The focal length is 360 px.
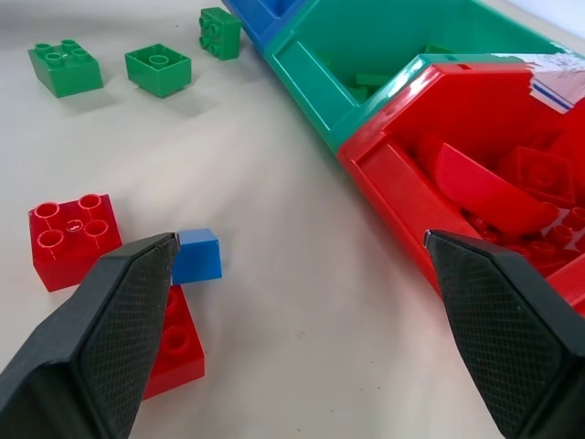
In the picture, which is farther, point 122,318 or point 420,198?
point 420,198

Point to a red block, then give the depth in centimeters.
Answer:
(73, 236), 14.4 centimeters

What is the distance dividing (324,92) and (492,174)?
10.6 cm

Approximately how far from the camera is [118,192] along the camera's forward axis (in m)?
0.20

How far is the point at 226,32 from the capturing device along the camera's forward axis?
290 millimetres

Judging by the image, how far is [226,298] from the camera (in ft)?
0.52

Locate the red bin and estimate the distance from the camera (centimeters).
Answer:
(402,174), 18.0 centimeters

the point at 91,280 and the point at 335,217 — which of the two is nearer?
the point at 91,280

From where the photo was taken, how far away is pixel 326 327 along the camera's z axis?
158mm

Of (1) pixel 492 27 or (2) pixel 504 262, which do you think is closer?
(2) pixel 504 262

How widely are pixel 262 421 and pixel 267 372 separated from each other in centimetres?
1.7

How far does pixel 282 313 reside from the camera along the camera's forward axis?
0.521 feet

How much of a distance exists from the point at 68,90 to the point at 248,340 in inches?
8.14

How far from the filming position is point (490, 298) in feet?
0.24

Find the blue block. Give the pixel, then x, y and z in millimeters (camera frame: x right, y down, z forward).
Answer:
[196,254], at (-36, 14, 143)

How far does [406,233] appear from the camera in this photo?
0.17 metres

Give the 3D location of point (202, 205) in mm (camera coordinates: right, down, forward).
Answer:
(-47, -7, 198)

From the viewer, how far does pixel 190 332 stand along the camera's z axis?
125 millimetres

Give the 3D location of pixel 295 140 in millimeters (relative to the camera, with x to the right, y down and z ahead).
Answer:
(6, -54, 248)
